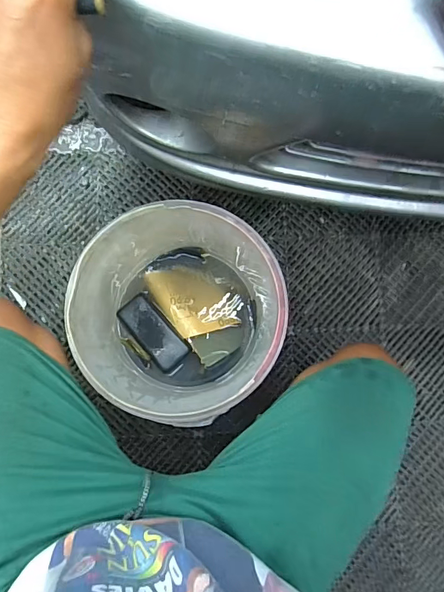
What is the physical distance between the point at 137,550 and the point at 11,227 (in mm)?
713

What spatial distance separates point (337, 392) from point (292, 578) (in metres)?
0.220

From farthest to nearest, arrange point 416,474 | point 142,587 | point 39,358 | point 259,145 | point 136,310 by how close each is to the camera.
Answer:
point 416,474 > point 136,310 > point 39,358 > point 259,145 > point 142,587

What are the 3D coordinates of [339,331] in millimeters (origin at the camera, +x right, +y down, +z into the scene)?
(250, 75, 869)

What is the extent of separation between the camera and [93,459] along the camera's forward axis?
1.704ft

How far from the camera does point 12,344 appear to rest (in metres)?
0.521

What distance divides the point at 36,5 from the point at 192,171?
1.260 feet

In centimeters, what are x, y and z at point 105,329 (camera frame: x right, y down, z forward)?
(-19.6, 5.6, 68.5)

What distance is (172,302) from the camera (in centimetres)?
76.2

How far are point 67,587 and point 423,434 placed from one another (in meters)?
0.758

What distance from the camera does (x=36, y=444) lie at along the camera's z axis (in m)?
0.495

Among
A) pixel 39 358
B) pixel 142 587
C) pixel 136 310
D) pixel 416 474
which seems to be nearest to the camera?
pixel 142 587

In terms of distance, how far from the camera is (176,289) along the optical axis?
2.561 feet

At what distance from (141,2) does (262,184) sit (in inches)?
12.95

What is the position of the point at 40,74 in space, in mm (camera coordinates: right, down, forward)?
(-104, -127, 235)

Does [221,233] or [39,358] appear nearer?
[39,358]

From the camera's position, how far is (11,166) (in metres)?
0.247

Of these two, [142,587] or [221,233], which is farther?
[221,233]

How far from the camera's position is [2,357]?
510 millimetres

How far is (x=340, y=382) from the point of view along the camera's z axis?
0.542 m

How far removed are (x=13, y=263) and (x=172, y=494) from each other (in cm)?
61.4

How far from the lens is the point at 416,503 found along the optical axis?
84.2 centimetres

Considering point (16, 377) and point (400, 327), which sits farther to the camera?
point (400, 327)
